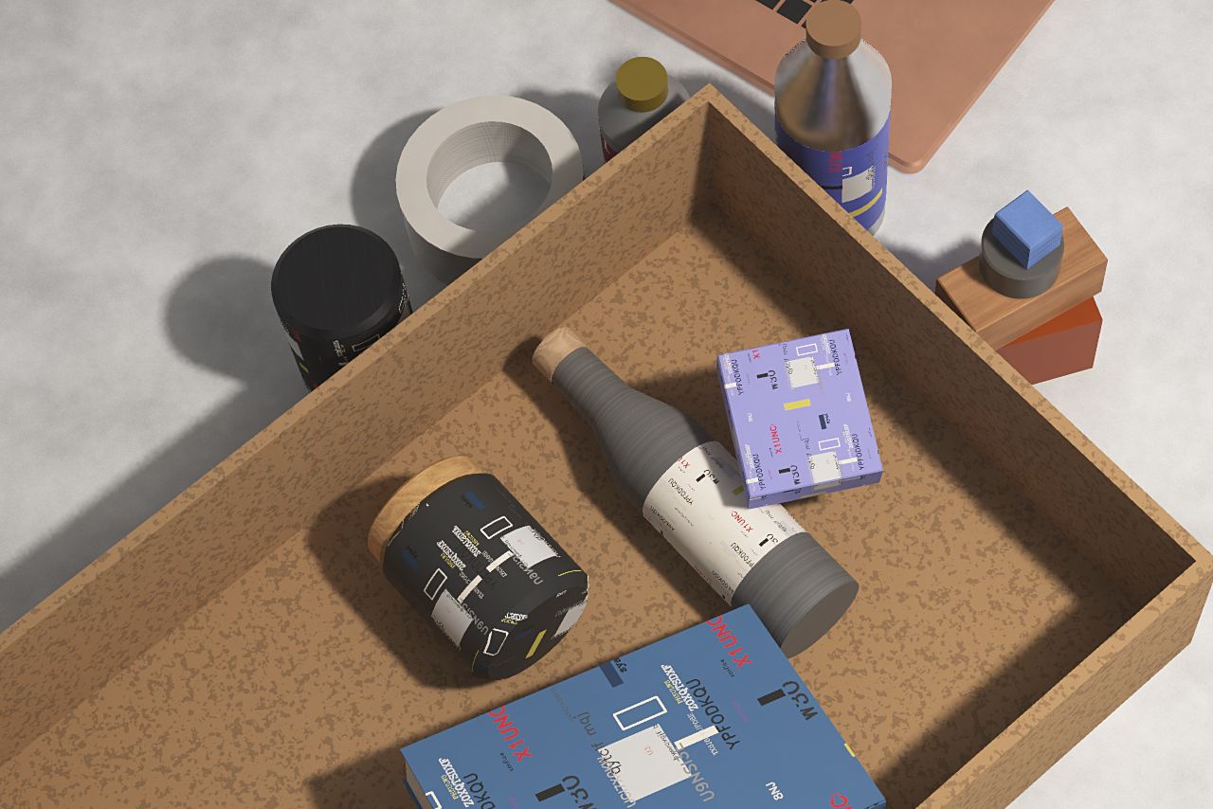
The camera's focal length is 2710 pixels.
(1) What's the distance from my viewpoint to the jar at (478,567)?
Solution: ~1.47 m
(2) Between the can at (336,297) and the jar at (478,567), how far is it?
Solution: ~0.18 m
(3) How far into the scene is the bottle at (837,111), counting from the camera?
Solution: ~1.50 m
(4) Is point (1009,566) less than 3.5 m from the camera?
Solution: yes
